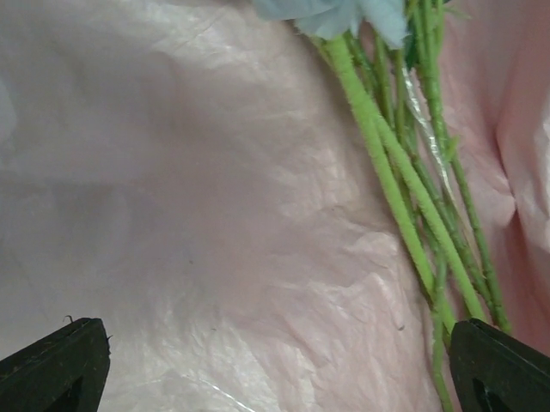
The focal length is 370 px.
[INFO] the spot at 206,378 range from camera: 147 millimetres
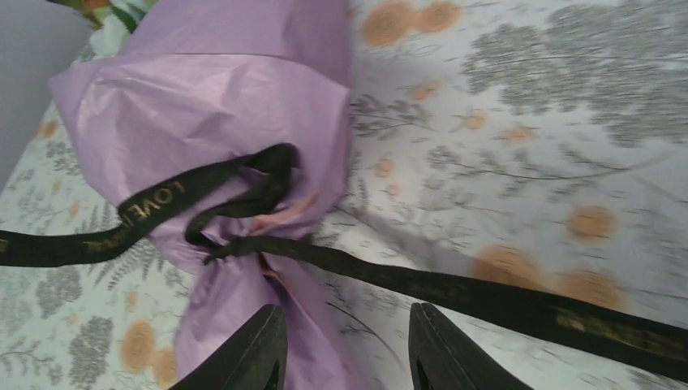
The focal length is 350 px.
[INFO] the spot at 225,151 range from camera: 215 millimetres
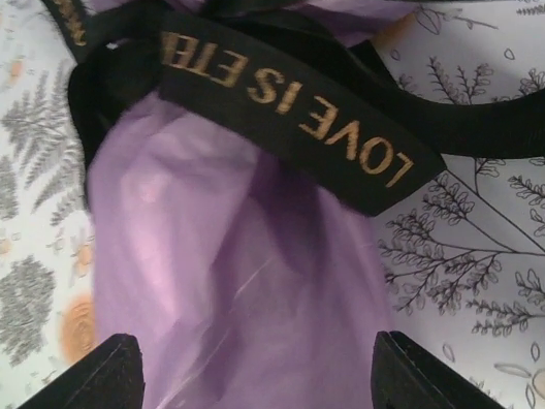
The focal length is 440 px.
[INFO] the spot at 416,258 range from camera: 153 millimetres
